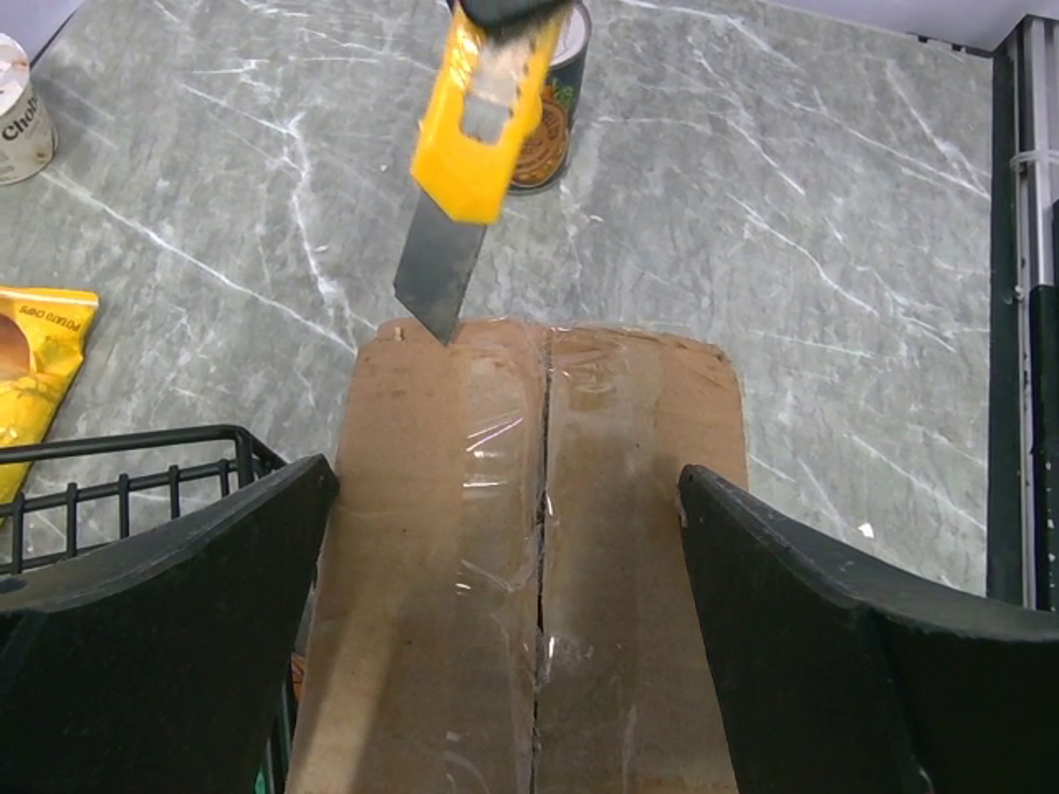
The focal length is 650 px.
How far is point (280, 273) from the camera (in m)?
0.419
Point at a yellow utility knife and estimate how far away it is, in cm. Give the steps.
Pixel: (483, 111)
Endpoints: (421, 321), (505, 35)
Size in pixels = sqrt((505 - 421)**2 + (321 - 35)**2) = 298 px
Real size ~ 6.5 cm
Distance from the camera = focal length * real size / size in pixels = 650 * 6.5 / 298 = 14.2 cm
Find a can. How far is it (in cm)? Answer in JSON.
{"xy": [27, 131], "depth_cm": 41.1}
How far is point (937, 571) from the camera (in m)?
0.374
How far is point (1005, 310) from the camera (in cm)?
44.7
